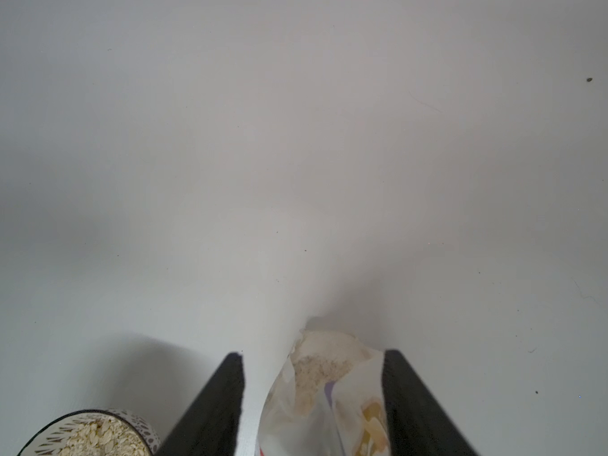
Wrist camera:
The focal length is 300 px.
How far must I translate sideways so my jaws align with the bowl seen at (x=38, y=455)?
Options: right by 20.3 cm | left by 20.3 cm
=> left by 20.3 cm
How far past the fingertips, in the pointing direction, is the bowl?
Options: 0.6 cm | 5.4 cm | 1.3 cm | 2.6 cm
=> 5.4 cm
